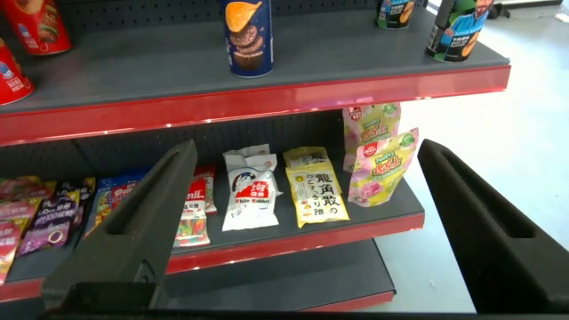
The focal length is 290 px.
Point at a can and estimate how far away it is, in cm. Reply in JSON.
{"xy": [247, 13], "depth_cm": 35.6}
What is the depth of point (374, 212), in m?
0.777
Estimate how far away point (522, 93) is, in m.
2.172
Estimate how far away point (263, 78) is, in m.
0.412
